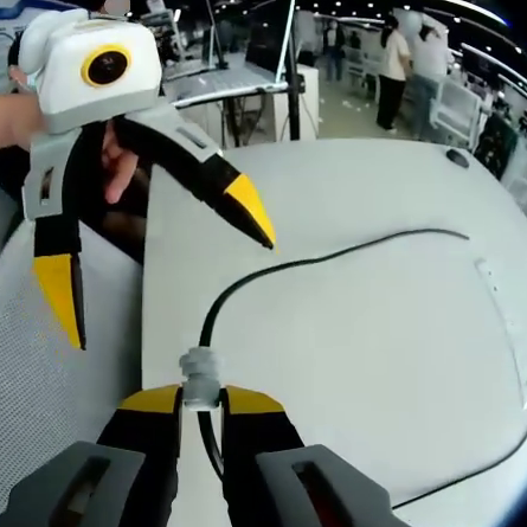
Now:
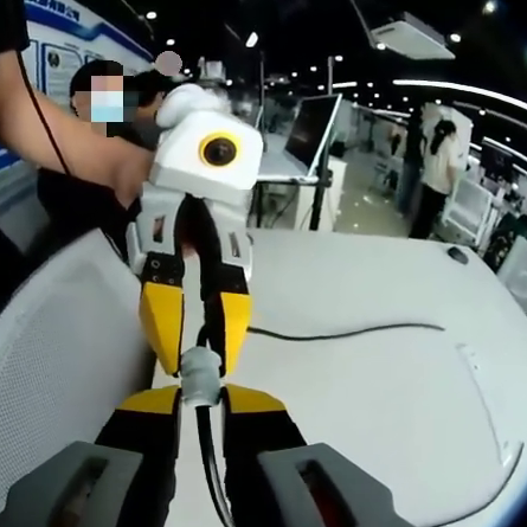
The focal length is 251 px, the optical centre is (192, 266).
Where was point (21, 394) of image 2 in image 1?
[11, 409]
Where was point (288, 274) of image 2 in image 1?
[274, 193]
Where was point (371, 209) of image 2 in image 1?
[353, 113]
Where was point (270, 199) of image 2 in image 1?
[245, 118]
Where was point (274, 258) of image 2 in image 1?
[255, 178]
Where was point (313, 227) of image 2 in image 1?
[294, 137]
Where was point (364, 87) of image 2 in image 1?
out of view
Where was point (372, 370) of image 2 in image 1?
[389, 295]
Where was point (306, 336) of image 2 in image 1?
[307, 264]
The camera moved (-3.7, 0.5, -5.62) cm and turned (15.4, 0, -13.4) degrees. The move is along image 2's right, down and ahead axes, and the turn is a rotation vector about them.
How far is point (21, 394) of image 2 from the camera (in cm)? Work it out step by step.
Match in image 1: (11, 409)
Lens distortion: too large to triangulate
Depth ≈ 18.7 cm
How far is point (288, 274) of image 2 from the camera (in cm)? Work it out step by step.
Match in image 1: (274, 193)
Lens distortion: too large to triangulate
Depth ≈ 49.1 cm
